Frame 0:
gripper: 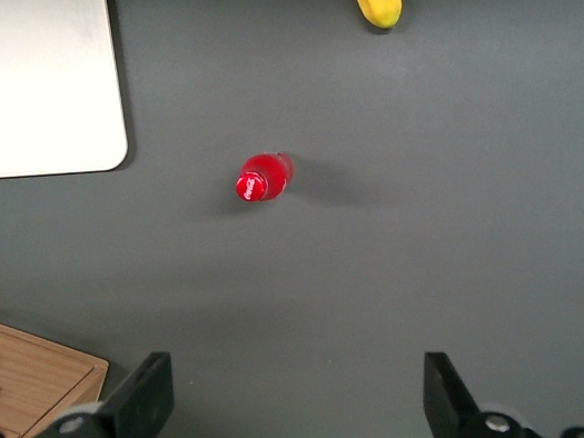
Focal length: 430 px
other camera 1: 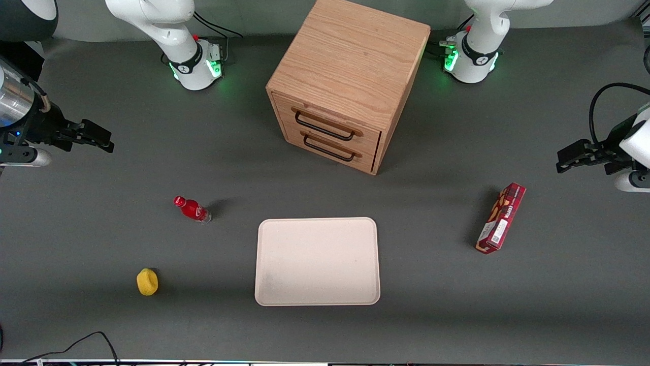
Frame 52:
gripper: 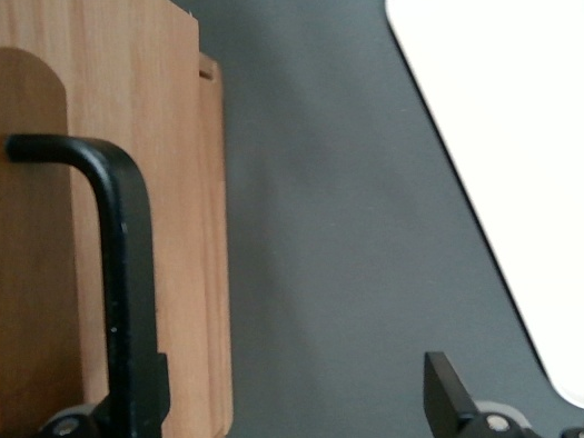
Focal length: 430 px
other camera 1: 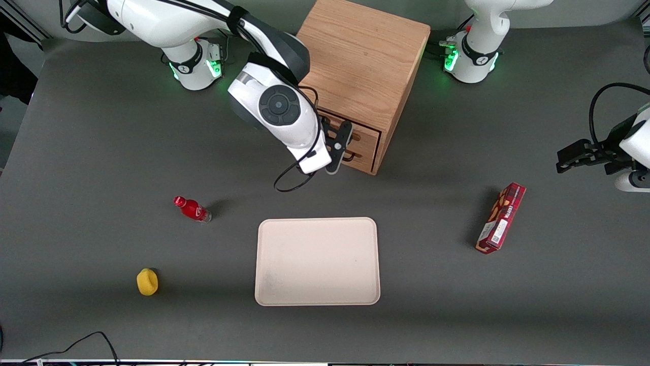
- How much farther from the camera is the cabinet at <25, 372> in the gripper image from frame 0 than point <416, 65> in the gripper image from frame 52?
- 253 millimetres
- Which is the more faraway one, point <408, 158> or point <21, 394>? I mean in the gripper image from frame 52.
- point <408, 158>
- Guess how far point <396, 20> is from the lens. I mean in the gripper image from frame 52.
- 336 millimetres
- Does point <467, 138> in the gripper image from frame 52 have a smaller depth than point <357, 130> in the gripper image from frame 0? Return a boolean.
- true
